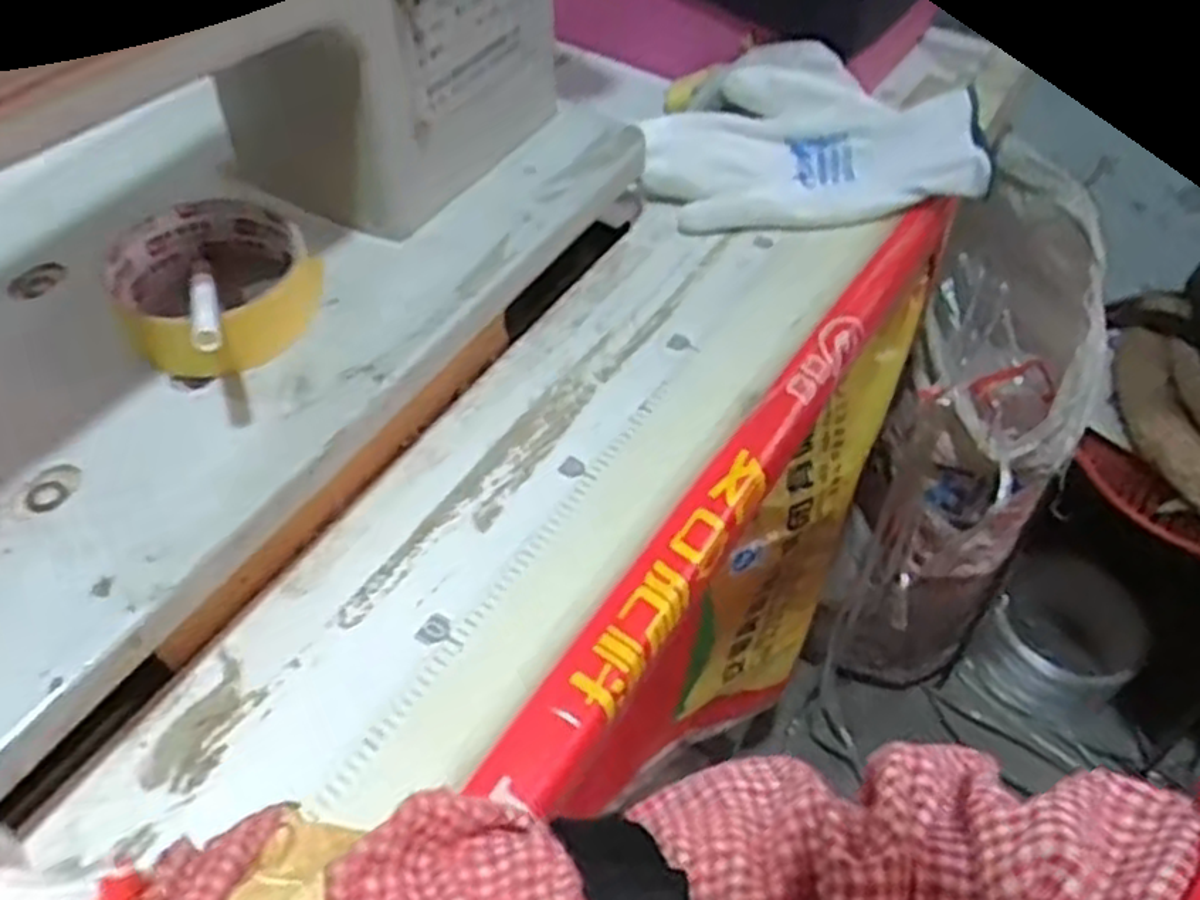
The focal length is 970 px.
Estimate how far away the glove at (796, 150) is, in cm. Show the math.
Endpoints: (643, 148), (982, 130)
True span: about 20.3 cm
Span in pixels = sqrt((982 - 643)^2 + (148 - 130)^2) = 339 px
Distance = focal length * true span / span in pixels = 970 * 20.3 / 339 = 58.1 cm
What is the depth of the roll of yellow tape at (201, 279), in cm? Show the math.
Endpoints: (104, 284), (322, 284)
True span: about 9.3 cm
Span in pixels = 322 - 104 = 218 px
Distance = focal length * true span / span in pixels = 970 * 9.3 / 218 = 41.4 cm
